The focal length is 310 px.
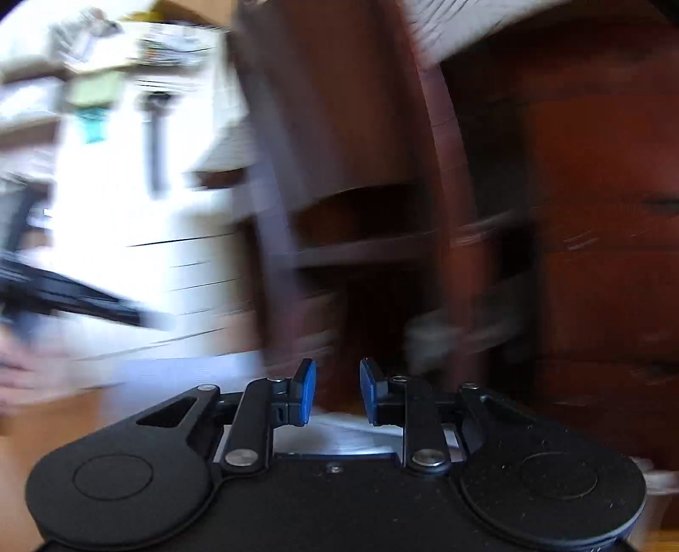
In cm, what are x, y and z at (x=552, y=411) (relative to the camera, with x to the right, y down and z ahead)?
(32.1, 16.7, 35.1)

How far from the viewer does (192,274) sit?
1.353 m

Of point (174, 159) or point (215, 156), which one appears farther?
point (174, 159)

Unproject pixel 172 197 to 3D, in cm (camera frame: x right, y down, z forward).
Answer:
(-71.6, -44.8, 124.6)

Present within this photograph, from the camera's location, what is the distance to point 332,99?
0.403 m

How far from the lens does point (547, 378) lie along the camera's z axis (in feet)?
1.168

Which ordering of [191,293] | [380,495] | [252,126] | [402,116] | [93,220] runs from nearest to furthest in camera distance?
[380,495] < [402,116] < [252,126] < [93,220] < [191,293]

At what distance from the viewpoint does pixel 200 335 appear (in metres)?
1.387

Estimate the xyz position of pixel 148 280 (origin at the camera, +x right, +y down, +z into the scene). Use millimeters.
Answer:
(-796, -68, 1217)

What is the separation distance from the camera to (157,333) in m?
1.254

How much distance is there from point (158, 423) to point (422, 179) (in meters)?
0.390

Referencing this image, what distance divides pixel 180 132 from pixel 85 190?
1.650 feet

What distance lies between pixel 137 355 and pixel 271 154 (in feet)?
3.688

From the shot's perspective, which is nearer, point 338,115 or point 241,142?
point 338,115

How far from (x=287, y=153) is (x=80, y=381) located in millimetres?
1284

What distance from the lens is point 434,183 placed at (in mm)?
365

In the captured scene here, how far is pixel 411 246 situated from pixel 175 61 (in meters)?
1.479

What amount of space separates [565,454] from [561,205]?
0.392 meters

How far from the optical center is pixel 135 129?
1.059 meters

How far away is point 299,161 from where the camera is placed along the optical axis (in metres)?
0.485

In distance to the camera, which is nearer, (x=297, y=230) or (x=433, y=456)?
(x=433, y=456)

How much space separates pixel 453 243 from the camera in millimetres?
379

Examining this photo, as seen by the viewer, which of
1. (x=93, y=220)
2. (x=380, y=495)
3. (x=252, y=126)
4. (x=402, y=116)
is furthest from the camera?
(x=93, y=220)
